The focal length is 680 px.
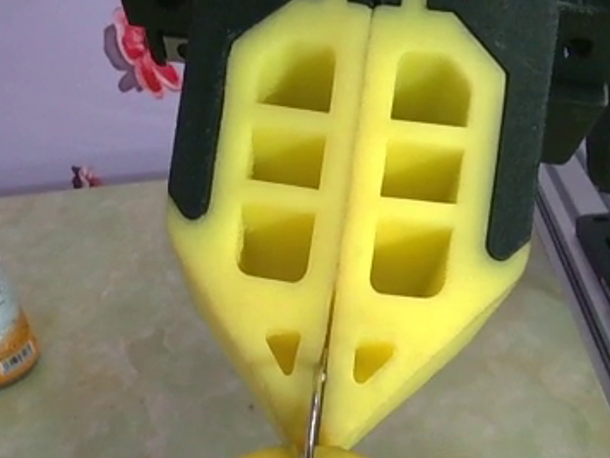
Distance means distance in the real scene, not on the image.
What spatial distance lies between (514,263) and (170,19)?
0.274ft

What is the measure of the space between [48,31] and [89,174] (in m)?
0.166

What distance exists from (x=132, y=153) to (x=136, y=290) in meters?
0.280

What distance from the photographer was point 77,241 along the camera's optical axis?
61.9 centimetres

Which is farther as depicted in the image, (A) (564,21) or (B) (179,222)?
(A) (564,21)

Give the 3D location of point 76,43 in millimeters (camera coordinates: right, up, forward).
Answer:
(-243, 197, 709)

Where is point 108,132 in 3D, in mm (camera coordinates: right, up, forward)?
(-222, 108, 757)

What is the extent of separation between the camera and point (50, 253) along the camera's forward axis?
0.608m

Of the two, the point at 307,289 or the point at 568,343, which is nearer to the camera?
the point at 307,289

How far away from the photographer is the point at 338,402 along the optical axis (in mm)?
90

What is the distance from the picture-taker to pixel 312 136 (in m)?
0.094

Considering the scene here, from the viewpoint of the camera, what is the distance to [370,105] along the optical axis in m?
0.094

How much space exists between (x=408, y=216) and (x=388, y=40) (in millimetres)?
25

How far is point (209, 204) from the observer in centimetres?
9.4

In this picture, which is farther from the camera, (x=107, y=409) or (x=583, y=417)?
(x=107, y=409)

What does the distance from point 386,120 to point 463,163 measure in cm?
1.2

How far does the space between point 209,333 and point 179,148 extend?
386mm

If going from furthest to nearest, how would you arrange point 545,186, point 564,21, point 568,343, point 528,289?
point 545,186 > point 528,289 > point 568,343 > point 564,21

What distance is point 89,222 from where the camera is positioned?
65.3 centimetres

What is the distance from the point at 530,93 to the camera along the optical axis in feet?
0.307

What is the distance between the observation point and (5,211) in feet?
2.315

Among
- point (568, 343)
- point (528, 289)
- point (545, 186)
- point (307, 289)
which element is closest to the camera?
point (307, 289)

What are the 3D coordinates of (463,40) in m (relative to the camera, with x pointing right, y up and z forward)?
(0.022, 0.026, 0.094)
